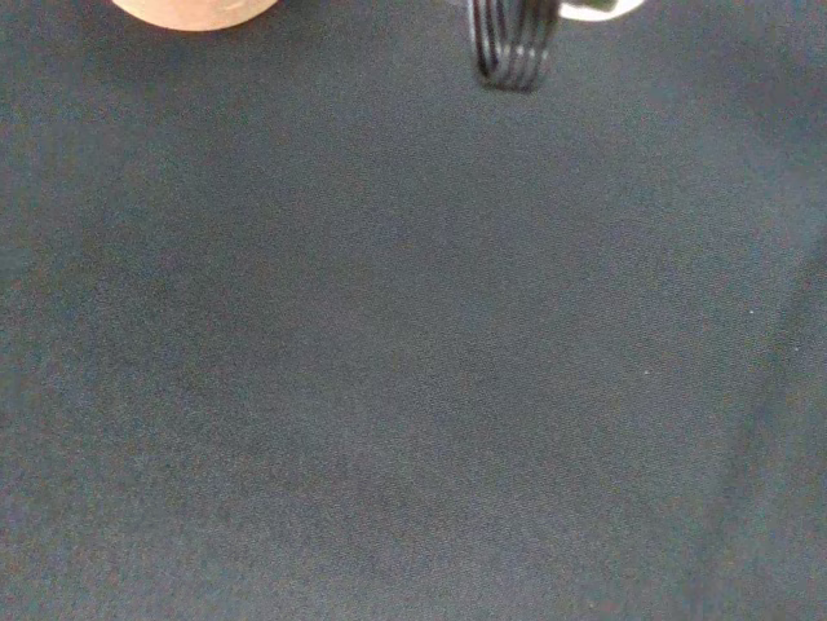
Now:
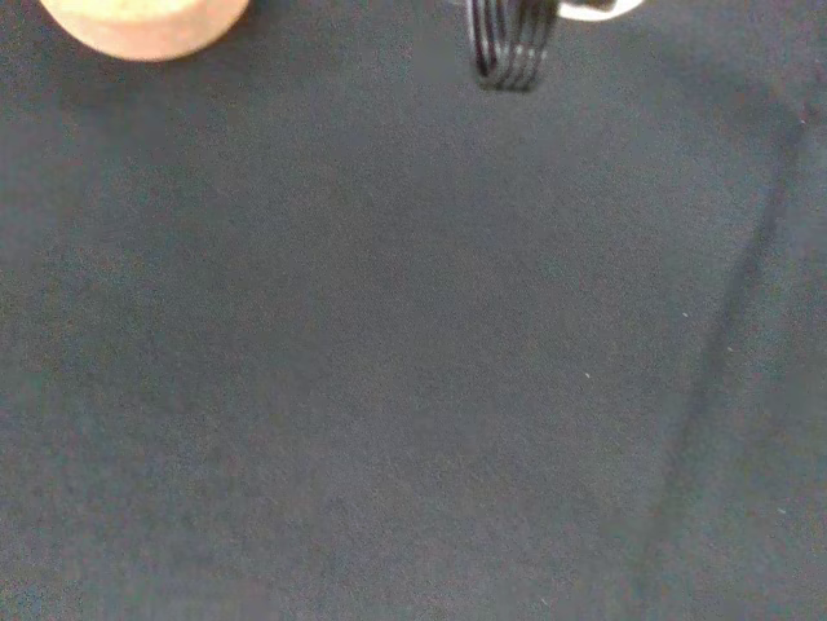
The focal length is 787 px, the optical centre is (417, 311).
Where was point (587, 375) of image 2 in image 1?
[646, 372]
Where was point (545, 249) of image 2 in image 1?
[606, 238]
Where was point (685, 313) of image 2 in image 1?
[751, 309]
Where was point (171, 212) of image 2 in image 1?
[217, 193]
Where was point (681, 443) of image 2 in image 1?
[742, 444]
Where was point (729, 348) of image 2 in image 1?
[795, 347]
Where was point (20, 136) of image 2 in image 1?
[60, 109]
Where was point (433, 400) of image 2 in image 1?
[485, 394]
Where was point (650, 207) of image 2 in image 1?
[718, 196]
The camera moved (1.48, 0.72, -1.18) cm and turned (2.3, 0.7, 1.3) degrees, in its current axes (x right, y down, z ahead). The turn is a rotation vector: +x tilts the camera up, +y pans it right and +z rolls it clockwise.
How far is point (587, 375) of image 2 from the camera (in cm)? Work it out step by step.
Same point in image 1: (646, 372)
Lens distortion: small
Corrected for the turn = (646, 372) rotated by (-2.3, -0.7, -1.3) degrees = (638, 399)
Disparity in x = 638 - 587 = 51 px
Pixels from centre = 638 - 417 = 221 px
Depth = (focal length * move right - pixels from centre * move ahead) / disparity = (787 * 1.48 - 221 * (-1.18)) / 51 = (1164.76 - (-260.78)) / 51 = 1425.54 / 51 = 28.0 cm
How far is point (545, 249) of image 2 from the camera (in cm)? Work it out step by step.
Same point in image 1: (606, 238)
Lens distortion: small
Corrected for the turn = (606, 238) rotated by (-2.3, -0.7, -1.3) degrees = (594, 266)
Disparity in x = 594 - 545 = 49 px
Pixels from centre = 594 - 417 = 177 px
Depth = (focal length * move right - pixels from centre * move ahead) / disparity = (787 * 1.48 - 177 * (-1.18)) / 49 = (1164.76 - (-208.86)) / 49 = 1373.62 / 49 = 28.0 cm
